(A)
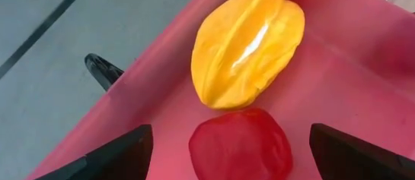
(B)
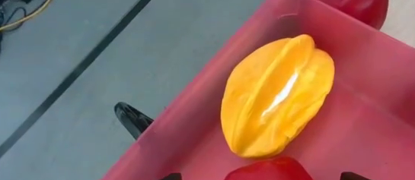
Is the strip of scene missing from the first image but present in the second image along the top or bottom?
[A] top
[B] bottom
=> A
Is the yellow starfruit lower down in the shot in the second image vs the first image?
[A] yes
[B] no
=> A
